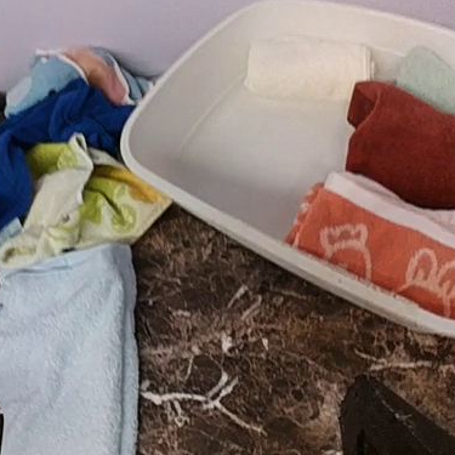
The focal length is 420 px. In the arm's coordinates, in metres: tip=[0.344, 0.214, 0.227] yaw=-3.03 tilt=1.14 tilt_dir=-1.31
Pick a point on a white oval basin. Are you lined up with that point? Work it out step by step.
White oval basin: at (217, 144)
Spot straight below the gripper: (267, 446)
Error right in the picture ≈ -0.014 m
Error up in the picture ≈ 0.279 m
Picture right, in the arm's axes = (cos(yaw), sin(yaw)) = (cos(-3.03), sin(-3.03)) = (-0.994, -0.111)
Picture up, in the arm's axes = (-sin(yaw), cos(yaw)) = (0.111, -0.994)
Move = error right × picture right + error up × picture up = -0.014 × (-0.994, -0.111) + 0.279 × (0.111, -0.994) = (0.045, -0.276) m
Goal = tip + move = (0.344, 0.214) + (0.045, -0.276) = (0.389, -0.062) m
Length of the move = √(0.045² + (-0.276)²) = 0.280 m
Lined up (within 0.02 m)? 0.280 ≥ 0.02, so no
